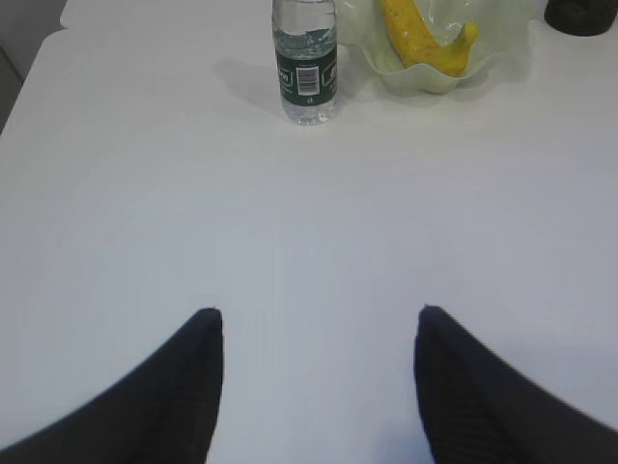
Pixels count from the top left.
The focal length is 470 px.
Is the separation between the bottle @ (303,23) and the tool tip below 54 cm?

yes

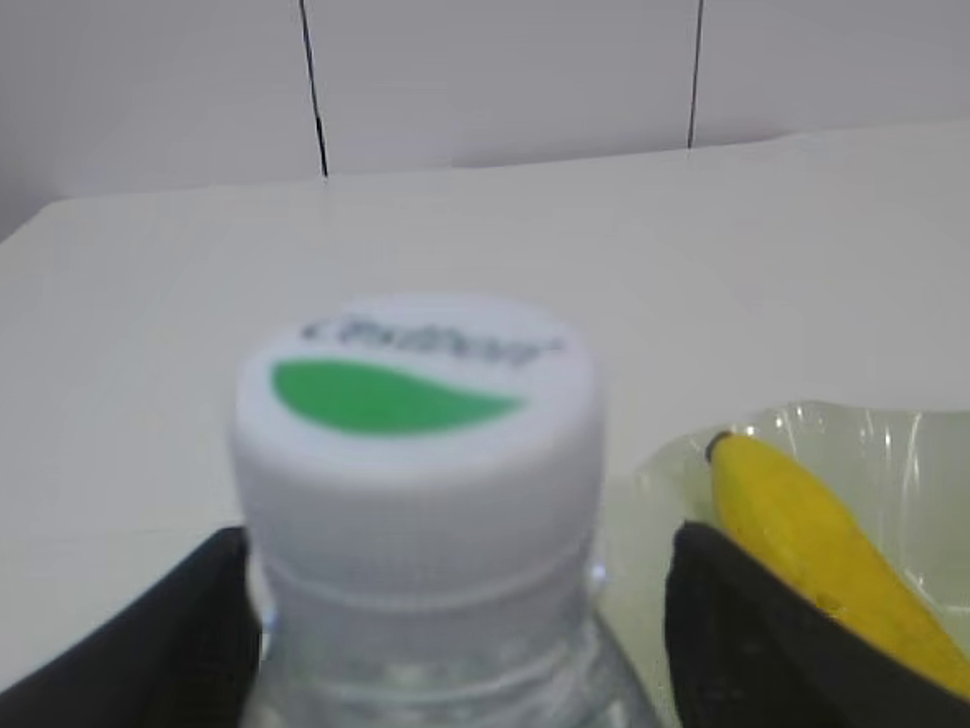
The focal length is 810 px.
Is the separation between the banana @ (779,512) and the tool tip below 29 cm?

yes

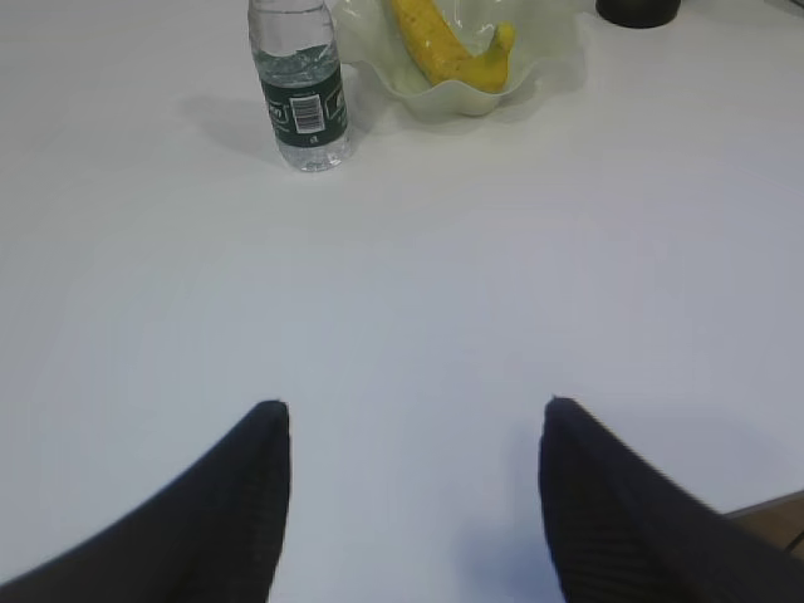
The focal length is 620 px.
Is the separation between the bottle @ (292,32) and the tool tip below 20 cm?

no

